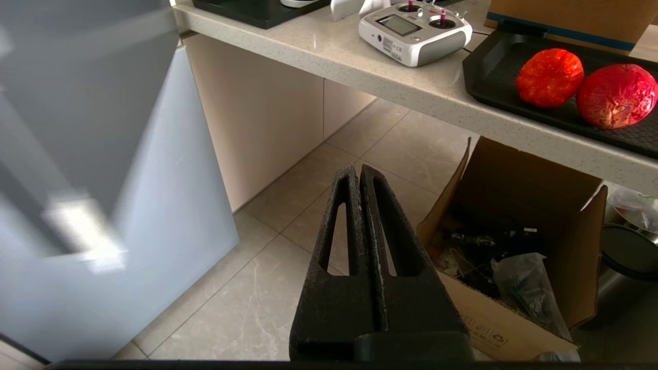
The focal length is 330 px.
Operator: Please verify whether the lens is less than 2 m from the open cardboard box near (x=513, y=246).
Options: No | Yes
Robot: Yes
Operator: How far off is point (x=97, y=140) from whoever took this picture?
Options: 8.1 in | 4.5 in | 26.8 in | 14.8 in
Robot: 26.8 in
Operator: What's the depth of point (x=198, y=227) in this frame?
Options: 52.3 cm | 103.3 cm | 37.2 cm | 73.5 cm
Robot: 103.3 cm
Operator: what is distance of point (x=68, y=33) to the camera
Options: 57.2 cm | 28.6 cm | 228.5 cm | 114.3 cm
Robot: 57.2 cm
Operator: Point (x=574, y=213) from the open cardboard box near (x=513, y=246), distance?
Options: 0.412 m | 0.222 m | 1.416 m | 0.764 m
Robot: 0.222 m
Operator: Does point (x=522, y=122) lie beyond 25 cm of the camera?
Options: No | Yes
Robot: Yes
